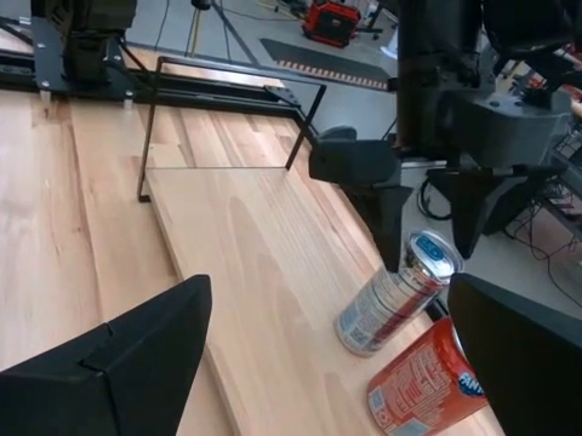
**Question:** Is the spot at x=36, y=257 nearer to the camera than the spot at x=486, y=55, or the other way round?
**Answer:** spot at x=486, y=55

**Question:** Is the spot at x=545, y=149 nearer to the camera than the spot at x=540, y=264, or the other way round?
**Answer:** spot at x=545, y=149

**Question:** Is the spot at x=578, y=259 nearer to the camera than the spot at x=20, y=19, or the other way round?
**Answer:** spot at x=20, y=19

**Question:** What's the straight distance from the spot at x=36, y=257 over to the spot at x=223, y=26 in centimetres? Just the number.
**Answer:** 333.5

